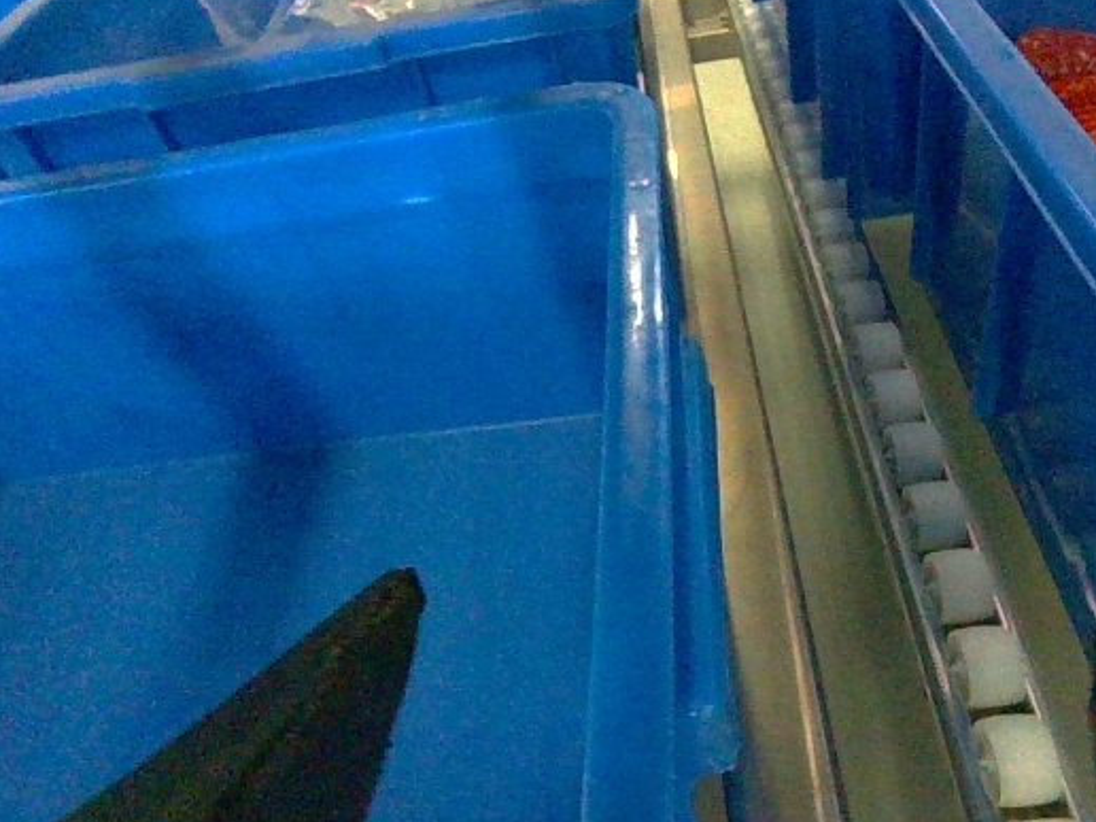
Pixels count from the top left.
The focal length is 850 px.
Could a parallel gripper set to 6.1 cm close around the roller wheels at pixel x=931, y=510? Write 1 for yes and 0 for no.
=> 1
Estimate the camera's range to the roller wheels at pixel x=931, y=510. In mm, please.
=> 369
